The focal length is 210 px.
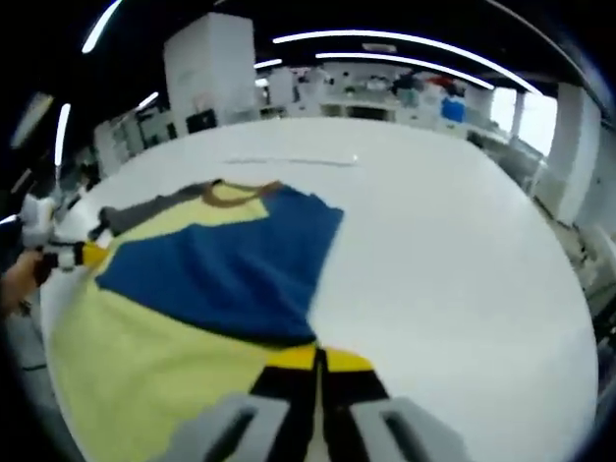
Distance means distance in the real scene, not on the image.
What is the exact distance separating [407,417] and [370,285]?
0.11 metres

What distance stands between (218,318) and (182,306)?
0.136ft

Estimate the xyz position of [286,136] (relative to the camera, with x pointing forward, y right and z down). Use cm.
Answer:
(56.7, -6.5, -28.3)

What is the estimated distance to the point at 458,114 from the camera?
154.6 centimetres

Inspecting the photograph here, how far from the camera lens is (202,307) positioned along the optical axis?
140mm

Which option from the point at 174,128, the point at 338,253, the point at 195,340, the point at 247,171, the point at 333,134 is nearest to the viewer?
the point at 195,340

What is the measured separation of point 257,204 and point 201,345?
17.3 centimetres

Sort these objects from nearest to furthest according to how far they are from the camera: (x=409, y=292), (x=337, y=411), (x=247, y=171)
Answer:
1. (x=337, y=411)
2. (x=409, y=292)
3. (x=247, y=171)

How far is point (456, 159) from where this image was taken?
40.5cm

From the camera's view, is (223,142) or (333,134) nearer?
(333,134)

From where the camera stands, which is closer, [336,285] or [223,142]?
[336,285]

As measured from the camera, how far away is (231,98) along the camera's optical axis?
7.500ft

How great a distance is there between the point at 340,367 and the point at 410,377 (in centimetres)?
5.5

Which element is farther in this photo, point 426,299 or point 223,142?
point 223,142

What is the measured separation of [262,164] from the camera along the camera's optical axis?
0.38m

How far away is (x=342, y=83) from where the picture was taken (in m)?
4.76

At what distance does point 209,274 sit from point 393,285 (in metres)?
0.15

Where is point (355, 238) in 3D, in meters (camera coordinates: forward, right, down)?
(0.195, 0.045, 0.007)

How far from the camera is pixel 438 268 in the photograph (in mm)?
155

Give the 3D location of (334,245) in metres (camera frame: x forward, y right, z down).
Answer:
(0.189, 0.024, 0.013)

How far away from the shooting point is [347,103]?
2007mm

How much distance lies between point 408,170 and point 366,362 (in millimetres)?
337

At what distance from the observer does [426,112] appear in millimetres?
1648
